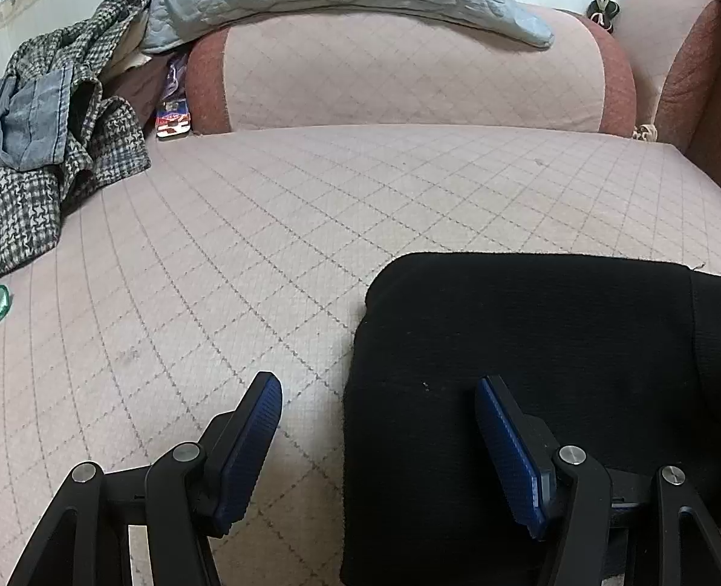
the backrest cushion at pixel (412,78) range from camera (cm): 48.6
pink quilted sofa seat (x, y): (261,236)
